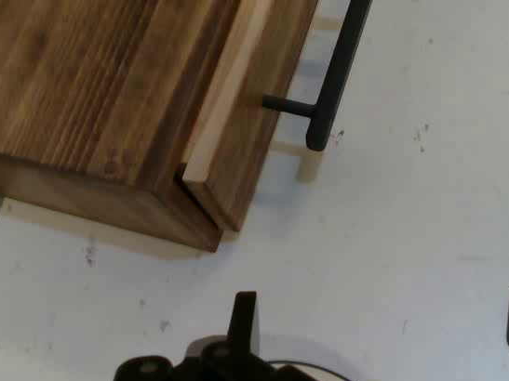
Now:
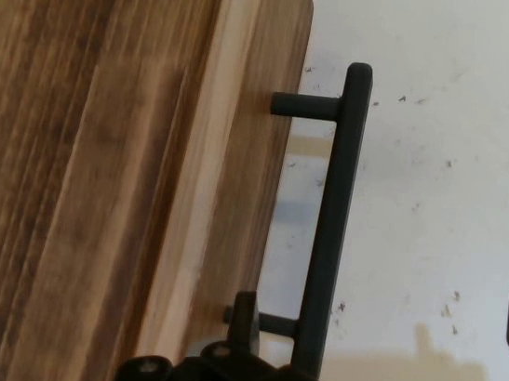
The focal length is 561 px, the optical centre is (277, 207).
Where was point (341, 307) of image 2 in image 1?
[341, 132]
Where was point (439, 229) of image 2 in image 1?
[419, 84]
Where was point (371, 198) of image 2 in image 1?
[371, 61]
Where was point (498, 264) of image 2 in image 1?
[458, 107]
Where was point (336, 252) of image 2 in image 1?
[347, 63]
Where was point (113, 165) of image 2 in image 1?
out of view
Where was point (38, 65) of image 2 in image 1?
out of view
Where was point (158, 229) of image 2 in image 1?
[233, 8]
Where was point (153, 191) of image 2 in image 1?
out of view
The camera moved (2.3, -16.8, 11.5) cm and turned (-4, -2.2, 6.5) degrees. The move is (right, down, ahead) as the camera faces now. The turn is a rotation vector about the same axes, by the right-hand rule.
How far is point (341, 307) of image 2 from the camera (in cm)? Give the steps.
In image 1: (341, 132)
Lens distortion: small
Without the rotation = (341, 132) rotated by (4, 2.2, -6.5) degrees = (352, 83)
Shift in y = 83 - 307 = -224 px
Pixels from centre = 83 - 207 = -124 px
Depth = (focal length * move down - pixels from centre * move ahead) / shift = (561 * (-16.8) - (-124) * 11.5) / (-224) = (-9424.8 - (-1426)) / (-224) = -7998.8 / (-224) = 35.7 cm
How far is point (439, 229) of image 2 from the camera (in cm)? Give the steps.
In image 1: (419, 84)
Lens distortion: small
Without the rotation = (419, 84) rotated by (4, 2.2, -6.5) degrees = (427, 24)
Shift in y = 24 - 229 = -205 px
Pixels from centre = 24 - 207 = -183 px
Depth = (focal length * move down - pixels from centre * move ahead) / shift = (561 * (-16.8) - (-183) * 11.5) / (-205) = (-9424.8 - (-2104.5)) / (-205) = -7320.3 / (-205) = 35.7 cm
